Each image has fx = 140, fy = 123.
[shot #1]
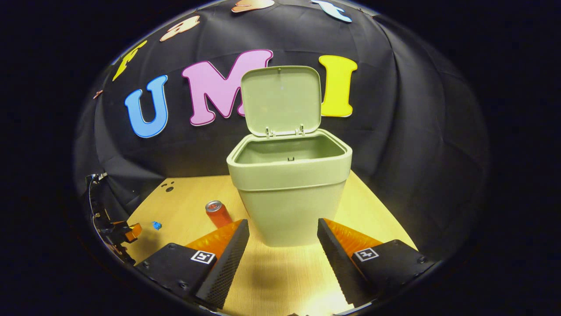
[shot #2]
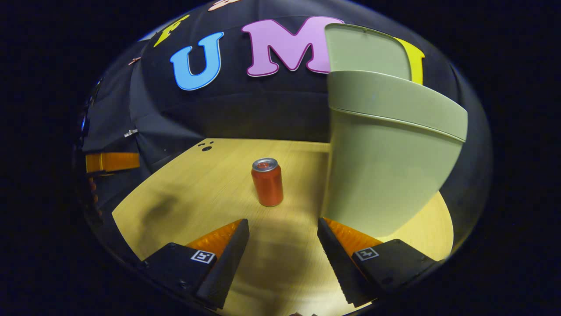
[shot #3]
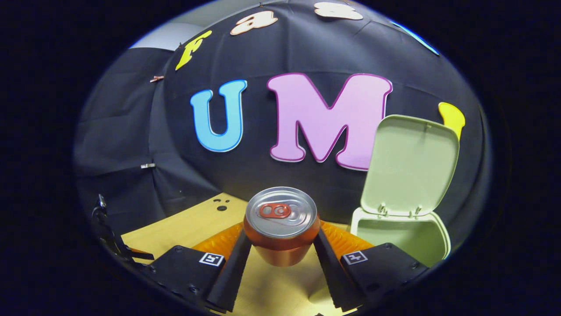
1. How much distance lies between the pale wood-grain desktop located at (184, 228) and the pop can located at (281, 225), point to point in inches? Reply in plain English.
approx 27.2 inches
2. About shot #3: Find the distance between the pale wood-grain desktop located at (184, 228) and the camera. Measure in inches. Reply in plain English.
It's roughly 19.6 inches from the lens.
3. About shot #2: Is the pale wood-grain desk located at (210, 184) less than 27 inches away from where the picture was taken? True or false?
true
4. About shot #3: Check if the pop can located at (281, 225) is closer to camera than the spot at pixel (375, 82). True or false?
true
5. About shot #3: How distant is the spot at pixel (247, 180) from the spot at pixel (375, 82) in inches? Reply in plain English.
Best guess: 25.7 inches.
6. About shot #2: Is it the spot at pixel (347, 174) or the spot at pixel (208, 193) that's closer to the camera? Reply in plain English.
Pretty sure it's the spot at pixel (347, 174).
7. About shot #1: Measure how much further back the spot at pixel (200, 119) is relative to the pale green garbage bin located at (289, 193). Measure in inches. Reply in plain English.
12.0 inches, approximately.
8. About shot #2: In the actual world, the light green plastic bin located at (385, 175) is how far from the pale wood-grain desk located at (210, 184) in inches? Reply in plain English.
I'd say 18.7 inches.
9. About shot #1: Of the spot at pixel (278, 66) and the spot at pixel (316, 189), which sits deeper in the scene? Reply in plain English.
The spot at pixel (278, 66) lies farther out.
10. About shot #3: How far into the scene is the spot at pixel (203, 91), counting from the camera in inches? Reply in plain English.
It's roughly 19.8 inches from the lens.
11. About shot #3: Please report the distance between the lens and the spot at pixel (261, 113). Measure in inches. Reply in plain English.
Around 18.2 inches.
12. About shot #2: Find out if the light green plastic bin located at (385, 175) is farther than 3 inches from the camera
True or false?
true
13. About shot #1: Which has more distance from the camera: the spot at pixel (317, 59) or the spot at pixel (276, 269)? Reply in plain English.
The farther one is the spot at pixel (317, 59).
